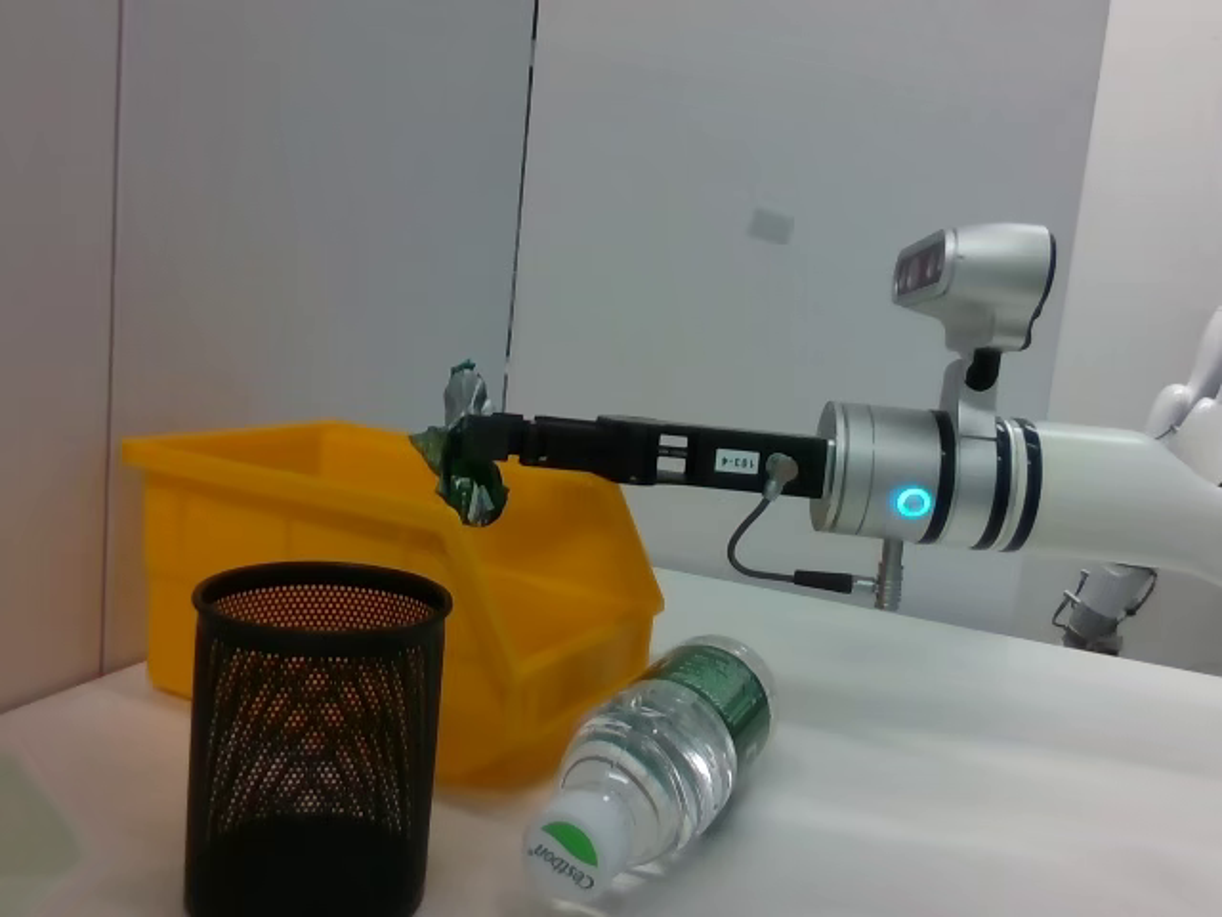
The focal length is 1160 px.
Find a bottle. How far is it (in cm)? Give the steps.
Pixel: (650, 774)
Edge pixels: (591, 714), (708, 830)
Size in pixels = sqrt((708 - 591)**2 + (830 - 714)**2) = 165 px
Real size ~ 6.0 cm
Depth = focal length * real size / size in pixels = 1160 * 6.0 / 165 = 42.2 cm
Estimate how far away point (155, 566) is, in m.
0.538
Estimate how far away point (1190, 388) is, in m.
2.064
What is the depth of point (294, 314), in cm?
66.6
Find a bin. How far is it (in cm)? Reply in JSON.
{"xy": [365, 518], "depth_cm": 47.3}
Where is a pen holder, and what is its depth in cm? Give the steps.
Pixel: (316, 747)
Edge pixels: (190, 736), (436, 745)
Size in pixels = sqrt((436 - 190)**2 + (745 - 736)**2) = 246 px
Real size ~ 7.6 cm
Depth = focal length * real size / size in pixels = 1160 * 7.6 / 246 = 35.8 cm
